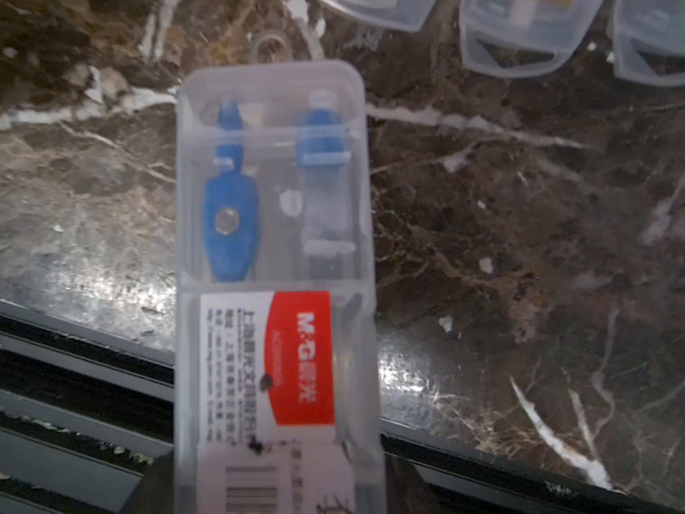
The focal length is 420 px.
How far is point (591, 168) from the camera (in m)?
0.158
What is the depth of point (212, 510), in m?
0.071
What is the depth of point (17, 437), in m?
0.192
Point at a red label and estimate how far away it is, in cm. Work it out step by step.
Pixel: (300, 315)
Opposite edges: (265, 359), (332, 357)
Size in the image = √((332 - 265)² + (359 - 357)²) = 67 px
True size ≈ 1.2 cm
Depth = focal length · true size / size in the image = 420 · 1.2 / 67 = 7.5 cm
